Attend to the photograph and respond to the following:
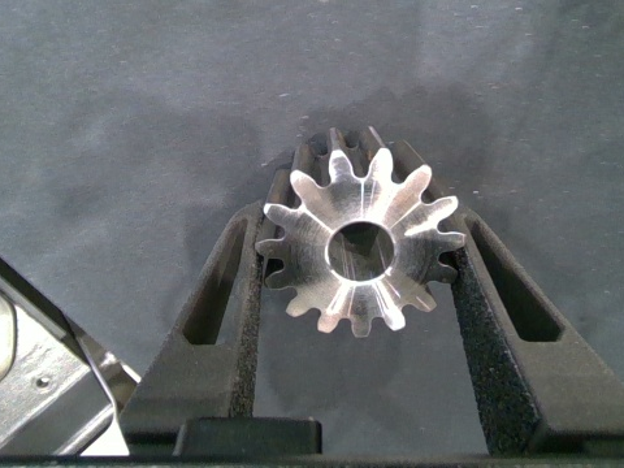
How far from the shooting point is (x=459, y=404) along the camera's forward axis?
173mm

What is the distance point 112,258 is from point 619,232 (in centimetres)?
17.5

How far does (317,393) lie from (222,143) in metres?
0.11

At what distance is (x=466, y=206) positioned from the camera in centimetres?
13.7

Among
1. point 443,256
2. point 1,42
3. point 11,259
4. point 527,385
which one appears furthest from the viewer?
point 11,259

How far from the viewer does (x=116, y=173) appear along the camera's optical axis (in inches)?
5.49

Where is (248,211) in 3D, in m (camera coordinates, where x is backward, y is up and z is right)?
(-0.119, 0.006, -0.018)

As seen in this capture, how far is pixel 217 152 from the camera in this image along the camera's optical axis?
135 mm

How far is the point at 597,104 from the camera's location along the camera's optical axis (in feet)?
0.40

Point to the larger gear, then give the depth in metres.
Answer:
(362, 250), 0.109 metres

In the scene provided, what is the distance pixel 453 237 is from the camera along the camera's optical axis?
9.7cm

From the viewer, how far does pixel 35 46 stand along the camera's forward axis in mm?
125

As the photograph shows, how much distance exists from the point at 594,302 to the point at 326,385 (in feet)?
0.34

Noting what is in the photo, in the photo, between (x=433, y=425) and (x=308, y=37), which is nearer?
(x=308, y=37)

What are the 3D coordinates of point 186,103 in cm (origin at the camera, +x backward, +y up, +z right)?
(-12.9, 4.0, -3.8)

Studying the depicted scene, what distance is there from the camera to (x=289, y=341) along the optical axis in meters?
0.17

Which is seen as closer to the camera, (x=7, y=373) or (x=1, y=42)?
(x=1, y=42)

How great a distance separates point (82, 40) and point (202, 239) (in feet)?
0.23
